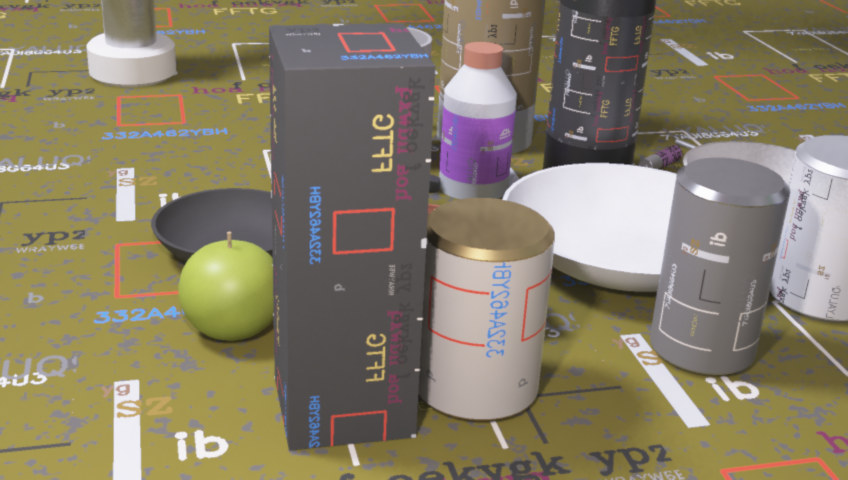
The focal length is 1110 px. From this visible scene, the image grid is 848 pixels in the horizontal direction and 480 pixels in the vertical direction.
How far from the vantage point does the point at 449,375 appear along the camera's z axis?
0.615 meters

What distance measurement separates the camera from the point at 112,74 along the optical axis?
1.093 meters

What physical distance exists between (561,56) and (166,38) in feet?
1.482

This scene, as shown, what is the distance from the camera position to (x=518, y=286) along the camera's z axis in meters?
0.589

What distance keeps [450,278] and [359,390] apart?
77 millimetres

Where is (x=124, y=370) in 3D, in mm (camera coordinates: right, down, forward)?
(-178, 78, 658)

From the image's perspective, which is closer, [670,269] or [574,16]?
[670,269]

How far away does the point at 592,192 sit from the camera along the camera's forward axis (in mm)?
872

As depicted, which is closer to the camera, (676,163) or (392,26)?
(392,26)

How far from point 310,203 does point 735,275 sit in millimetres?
264

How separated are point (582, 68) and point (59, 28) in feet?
2.223

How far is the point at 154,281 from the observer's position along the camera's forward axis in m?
0.756

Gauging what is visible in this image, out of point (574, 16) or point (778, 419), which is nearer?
point (778, 419)

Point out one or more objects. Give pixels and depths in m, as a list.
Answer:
- battery [662, 158]: 0.967 m
- box [348, 228]: 0.544 m

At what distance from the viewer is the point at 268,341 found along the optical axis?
0.694 m

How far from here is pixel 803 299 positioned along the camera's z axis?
0.745 m

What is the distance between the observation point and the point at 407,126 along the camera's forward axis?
52.7 centimetres

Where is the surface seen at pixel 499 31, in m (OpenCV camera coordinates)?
(0.064, -0.176, 0.935)
